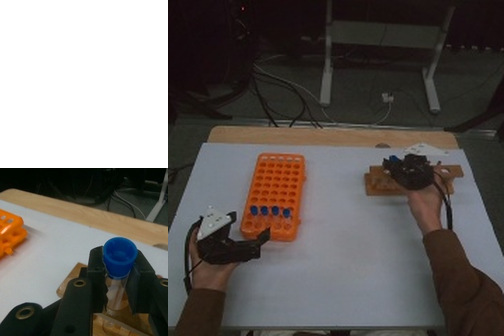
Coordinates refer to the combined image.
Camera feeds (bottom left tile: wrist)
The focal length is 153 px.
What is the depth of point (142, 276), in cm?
7.5
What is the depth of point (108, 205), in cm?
162.8
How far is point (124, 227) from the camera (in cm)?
34.9
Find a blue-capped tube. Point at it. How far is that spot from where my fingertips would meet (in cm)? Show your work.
Where the fingertips would meet: at (111, 260), depth ≈ 11.2 cm
Blue-capped tube: at (119, 253), depth ≈ 8.8 cm
Ahead = object depth − fingertip depth = 8.8 − 11.2 = -2.4 cm
Right of the fingertips ≈ 0.3 cm
Down from the fingertips ≈ -0.5 cm
Distance = √(ahead² + right² + down²) = √((-2.4)² + 0.3² + (-0.5)²) = 2.5 cm
